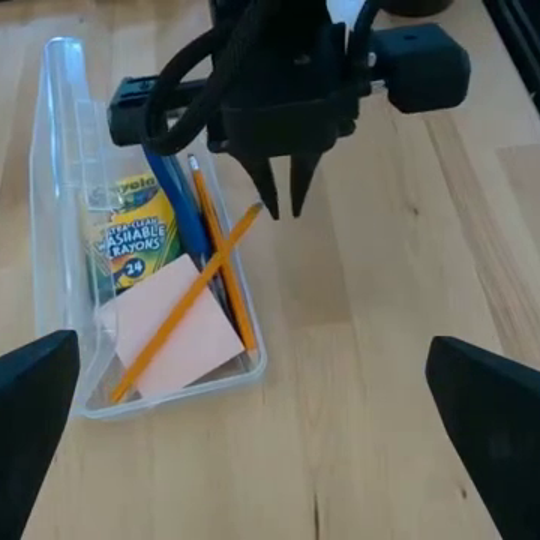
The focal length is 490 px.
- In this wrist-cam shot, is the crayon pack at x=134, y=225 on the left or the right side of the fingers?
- From what I can see, left.
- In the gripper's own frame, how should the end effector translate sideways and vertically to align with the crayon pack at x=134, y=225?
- Move the gripper 6.8cm left and 3.5cm down.
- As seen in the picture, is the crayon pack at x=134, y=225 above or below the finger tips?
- In the picture, the crayon pack at x=134, y=225 is above the finger tips.
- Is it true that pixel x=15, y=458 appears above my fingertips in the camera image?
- No.
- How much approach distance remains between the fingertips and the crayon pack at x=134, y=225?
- The crayon pack at x=134, y=225 is 26.0cm ahead.
